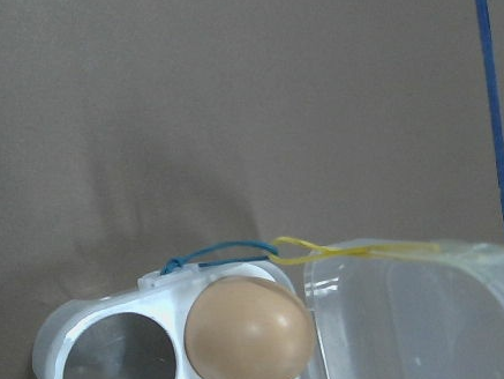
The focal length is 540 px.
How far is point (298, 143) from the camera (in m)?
0.261
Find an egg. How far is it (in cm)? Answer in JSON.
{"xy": [248, 334], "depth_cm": 18.2}
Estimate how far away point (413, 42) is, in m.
0.298
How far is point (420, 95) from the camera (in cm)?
30.0
